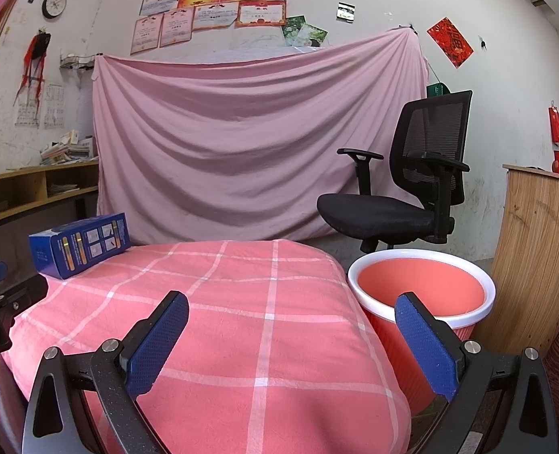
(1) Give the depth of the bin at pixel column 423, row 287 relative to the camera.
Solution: 46.5 centimeters
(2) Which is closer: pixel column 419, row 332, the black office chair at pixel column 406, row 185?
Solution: Pixel column 419, row 332
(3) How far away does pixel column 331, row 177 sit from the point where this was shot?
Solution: 118.1 centimeters
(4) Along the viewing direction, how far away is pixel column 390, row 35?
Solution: 99.6 centimeters
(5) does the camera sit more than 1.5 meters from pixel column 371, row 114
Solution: No
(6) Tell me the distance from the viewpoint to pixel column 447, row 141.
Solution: 71.6 centimeters
